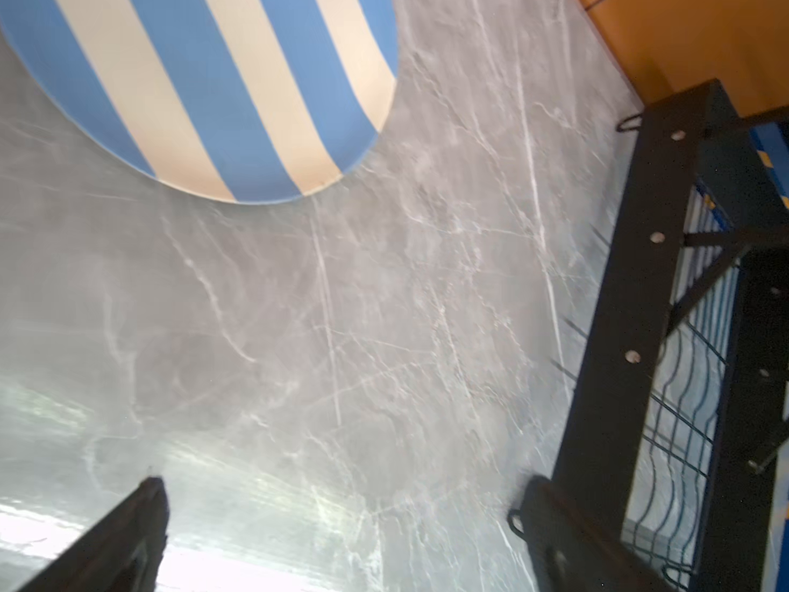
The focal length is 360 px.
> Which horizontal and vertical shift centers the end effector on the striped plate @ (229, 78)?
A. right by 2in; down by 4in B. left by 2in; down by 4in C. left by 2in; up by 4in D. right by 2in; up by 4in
C
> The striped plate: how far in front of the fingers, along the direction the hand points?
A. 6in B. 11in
A
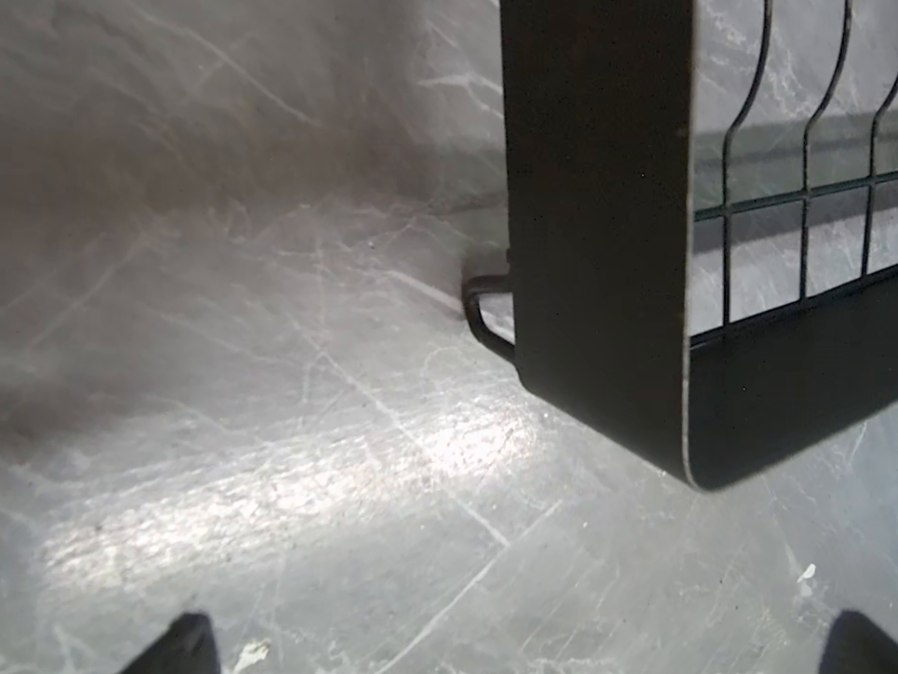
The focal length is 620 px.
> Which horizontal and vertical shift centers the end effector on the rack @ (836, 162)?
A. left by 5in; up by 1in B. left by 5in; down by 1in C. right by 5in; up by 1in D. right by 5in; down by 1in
C
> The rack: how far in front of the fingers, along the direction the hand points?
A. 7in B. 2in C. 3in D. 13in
A
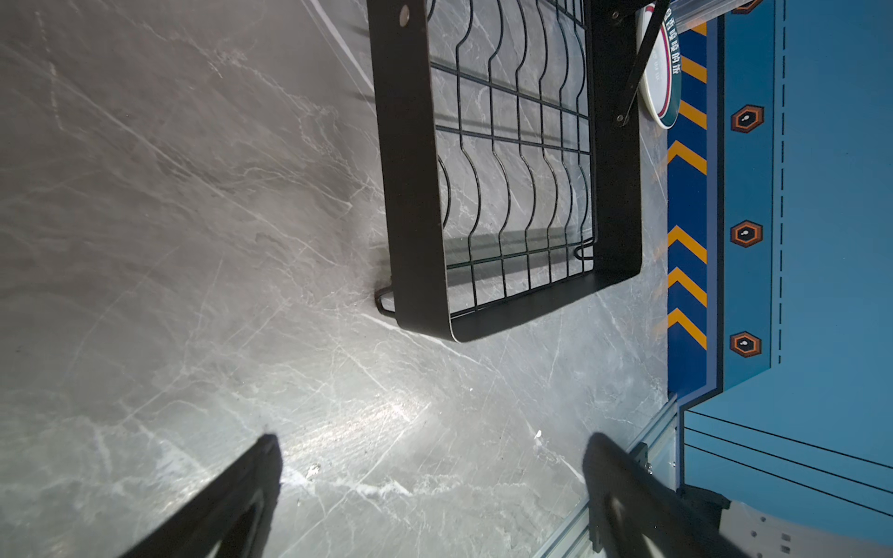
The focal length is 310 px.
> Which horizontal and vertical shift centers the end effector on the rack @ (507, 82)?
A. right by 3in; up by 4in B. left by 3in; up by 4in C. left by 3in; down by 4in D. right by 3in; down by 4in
A
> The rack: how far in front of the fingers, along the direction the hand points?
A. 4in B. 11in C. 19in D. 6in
B
